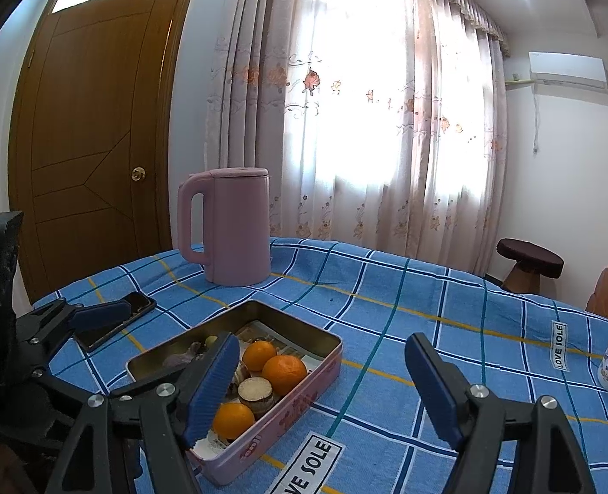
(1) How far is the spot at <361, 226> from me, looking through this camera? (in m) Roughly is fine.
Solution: 1.37m
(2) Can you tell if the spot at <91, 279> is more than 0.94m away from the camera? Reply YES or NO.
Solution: NO
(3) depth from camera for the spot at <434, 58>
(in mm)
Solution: 1213mm
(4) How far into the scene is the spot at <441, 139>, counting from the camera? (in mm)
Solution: 1457mm
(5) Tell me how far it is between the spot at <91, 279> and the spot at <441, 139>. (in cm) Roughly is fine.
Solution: 184cm
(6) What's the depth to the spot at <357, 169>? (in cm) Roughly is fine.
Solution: 129cm
